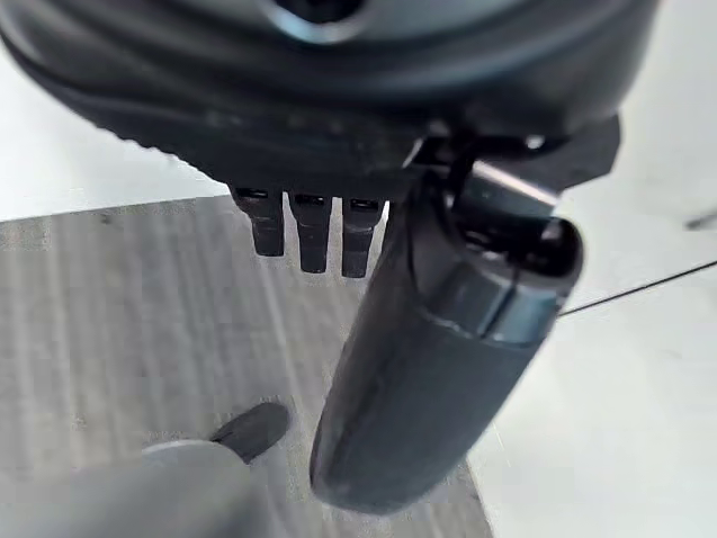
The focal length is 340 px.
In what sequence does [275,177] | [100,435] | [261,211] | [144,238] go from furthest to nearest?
[144,238], [100,435], [261,211], [275,177]

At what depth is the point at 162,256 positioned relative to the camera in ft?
2.127

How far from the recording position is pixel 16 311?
1.871ft

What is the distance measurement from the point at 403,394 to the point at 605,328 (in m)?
0.367

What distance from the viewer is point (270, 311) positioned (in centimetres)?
64.8

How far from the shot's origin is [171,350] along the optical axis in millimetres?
592

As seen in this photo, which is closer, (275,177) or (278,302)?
(275,177)

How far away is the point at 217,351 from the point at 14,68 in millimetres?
445

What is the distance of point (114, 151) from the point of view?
535mm

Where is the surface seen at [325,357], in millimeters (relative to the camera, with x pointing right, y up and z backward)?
(-61, -166, -635)

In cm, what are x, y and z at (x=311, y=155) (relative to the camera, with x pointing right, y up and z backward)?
(-0.8, 2.0, -6.1)

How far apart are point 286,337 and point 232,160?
59.8 centimetres

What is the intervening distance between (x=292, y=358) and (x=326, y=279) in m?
0.169

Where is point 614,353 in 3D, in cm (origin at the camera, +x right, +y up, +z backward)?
(25.8, -8.6, -32.9)

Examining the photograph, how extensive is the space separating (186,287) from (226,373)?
0.573ft

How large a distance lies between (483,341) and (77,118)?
60.4 centimetres

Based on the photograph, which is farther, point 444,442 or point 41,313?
point 41,313

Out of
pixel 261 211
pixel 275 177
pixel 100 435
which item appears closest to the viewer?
pixel 275 177

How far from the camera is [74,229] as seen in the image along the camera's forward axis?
0.636 metres

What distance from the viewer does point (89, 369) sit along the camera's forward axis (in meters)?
0.560

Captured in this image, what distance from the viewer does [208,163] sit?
0.069 meters

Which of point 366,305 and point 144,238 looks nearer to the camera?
point 366,305

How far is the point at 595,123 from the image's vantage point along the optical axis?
4.9cm
